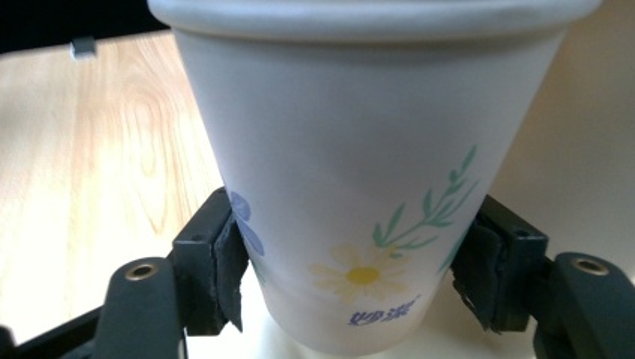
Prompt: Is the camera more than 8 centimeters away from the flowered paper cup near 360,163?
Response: No.

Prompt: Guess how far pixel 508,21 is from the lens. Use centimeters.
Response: Somewhere near 3.4 centimeters.

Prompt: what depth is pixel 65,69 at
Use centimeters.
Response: Roughly 31.5 centimeters.

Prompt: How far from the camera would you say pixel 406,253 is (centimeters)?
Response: I'd say 5.8 centimeters.

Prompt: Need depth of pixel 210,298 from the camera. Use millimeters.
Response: Around 69 millimeters.

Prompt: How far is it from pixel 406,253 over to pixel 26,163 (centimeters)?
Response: The distance is about 25.4 centimeters.

